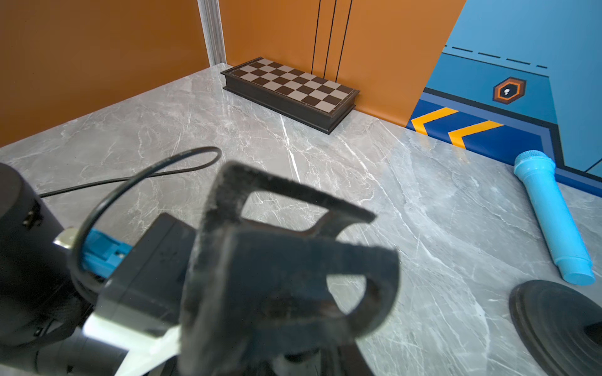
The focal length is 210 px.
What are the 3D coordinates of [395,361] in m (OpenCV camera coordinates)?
(0.098, 0.161, 0.204)

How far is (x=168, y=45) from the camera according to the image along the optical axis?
0.564 m

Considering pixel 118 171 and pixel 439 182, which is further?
pixel 439 182

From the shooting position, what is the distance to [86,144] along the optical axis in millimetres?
376

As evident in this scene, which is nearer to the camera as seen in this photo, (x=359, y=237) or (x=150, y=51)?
(x=359, y=237)

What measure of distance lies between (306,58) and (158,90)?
38.3 centimetres

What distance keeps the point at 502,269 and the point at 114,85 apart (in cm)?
79.7

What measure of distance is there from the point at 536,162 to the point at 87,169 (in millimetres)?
754

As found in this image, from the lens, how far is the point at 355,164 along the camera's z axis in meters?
0.394

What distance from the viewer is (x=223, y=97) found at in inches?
20.61

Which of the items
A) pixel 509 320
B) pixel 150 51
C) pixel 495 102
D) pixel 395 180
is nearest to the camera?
pixel 509 320

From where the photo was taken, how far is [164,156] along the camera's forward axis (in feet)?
1.215

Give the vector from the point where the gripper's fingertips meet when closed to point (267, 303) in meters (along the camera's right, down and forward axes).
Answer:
(-0.007, -0.024, -0.045)

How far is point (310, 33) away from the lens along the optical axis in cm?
51.9

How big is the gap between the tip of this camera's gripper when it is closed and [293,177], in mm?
270

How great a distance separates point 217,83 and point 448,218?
59.6cm

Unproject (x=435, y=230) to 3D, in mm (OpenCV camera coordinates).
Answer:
(207, 64, 309)

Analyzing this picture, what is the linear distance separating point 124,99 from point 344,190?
572 millimetres

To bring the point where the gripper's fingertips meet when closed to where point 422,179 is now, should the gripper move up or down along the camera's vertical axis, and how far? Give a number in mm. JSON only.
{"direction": "up", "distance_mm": 58}

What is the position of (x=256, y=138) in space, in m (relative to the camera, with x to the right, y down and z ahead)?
(-0.075, -0.084, 0.422)

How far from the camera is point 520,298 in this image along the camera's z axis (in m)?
0.240

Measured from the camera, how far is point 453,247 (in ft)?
0.957

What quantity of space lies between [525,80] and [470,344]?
434 millimetres

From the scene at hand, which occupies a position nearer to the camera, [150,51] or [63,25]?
[63,25]

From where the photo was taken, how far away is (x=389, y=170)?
0.388m

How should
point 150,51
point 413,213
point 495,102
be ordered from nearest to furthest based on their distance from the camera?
1. point 413,213
2. point 495,102
3. point 150,51

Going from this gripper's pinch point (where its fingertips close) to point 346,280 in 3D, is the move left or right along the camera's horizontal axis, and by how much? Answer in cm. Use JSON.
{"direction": "right", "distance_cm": 6.2}
